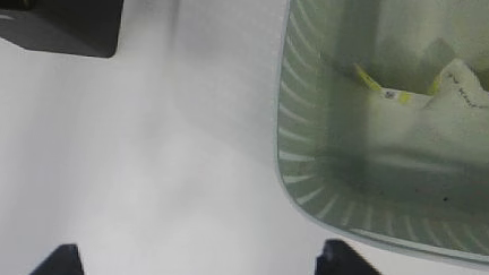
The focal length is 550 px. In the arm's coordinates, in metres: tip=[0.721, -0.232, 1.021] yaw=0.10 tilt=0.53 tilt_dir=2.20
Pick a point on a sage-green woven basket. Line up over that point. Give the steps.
Sage-green woven basket: at (334, 208)
Where the gripper would land: (294, 191)
Offset right in the image: about 0.026 m
Offset up in the image: about -0.005 m
Image right, in the arm's axes = (cos(yaw), sin(yaw)) = (cos(0.10), sin(0.10)) = (0.995, 0.100)
Image up, in the arm's axes = (-sin(yaw), cos(yaw)) = (-0.100, 0.995)
Move = offset right * image right + offset up * image up = 0.026 * (0.995, 0.100) + (-0.005) * (-0.100, 0.995) = (0.026, -0.002) m
New position = tip + move = (0.721, -0.232) + (0.026, -0.002) = (0.747, -0.234) m
Distance to move = sqrt(0.026^2 + (-0.002)^2) = 0.026 m
Lined up already (within 0.02 m)? 0.026 >= 0.02, so no
